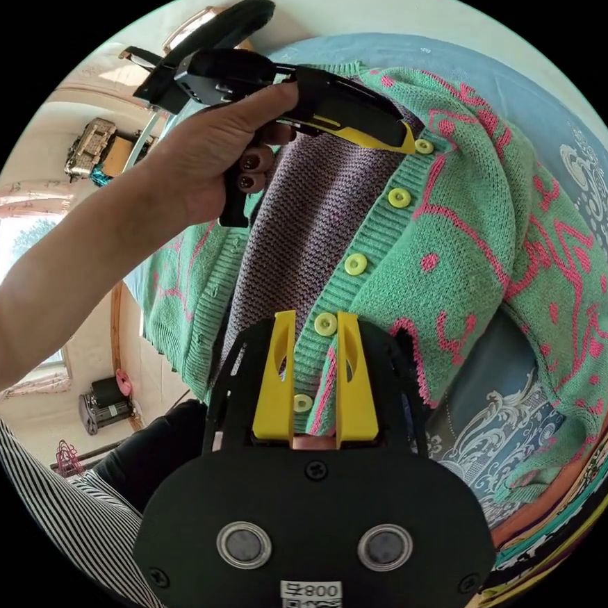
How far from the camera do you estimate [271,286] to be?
0.234 meters

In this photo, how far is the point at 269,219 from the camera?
0.721ft

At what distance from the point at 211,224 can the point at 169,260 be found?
15.8 centimetres

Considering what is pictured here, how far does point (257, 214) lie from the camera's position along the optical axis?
9.84 inches

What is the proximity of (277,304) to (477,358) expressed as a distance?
9.34 inches

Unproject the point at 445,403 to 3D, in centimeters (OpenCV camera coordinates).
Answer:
(15.7, 10.9, 16.3)

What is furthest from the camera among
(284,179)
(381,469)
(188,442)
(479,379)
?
(188,442)

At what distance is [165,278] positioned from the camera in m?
0.349

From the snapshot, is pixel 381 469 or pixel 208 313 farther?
pixel 208 313

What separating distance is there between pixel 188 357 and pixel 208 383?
0.056 m

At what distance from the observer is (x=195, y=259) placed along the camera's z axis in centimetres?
27.4

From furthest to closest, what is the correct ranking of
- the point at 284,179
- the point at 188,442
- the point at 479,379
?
the point at 188,442 → the point at 284,179 → the point at 479,379

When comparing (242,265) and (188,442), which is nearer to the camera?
(242,265)

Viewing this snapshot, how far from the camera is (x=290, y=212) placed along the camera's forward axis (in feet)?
0.712

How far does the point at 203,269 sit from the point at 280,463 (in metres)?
0.284

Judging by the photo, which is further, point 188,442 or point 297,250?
point 188,442

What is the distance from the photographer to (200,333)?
0.887 feet

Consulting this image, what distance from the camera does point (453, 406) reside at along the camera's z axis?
15.8 centimetres

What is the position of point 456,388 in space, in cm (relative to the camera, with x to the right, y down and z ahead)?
(16.6, 9.0, 15.8)

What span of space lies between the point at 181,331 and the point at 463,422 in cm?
44.7

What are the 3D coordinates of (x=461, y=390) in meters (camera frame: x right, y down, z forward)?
(0.172, 0.092, 0.155)

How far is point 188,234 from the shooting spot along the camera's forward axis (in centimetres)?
29.5

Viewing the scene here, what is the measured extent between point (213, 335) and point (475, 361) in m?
0.340
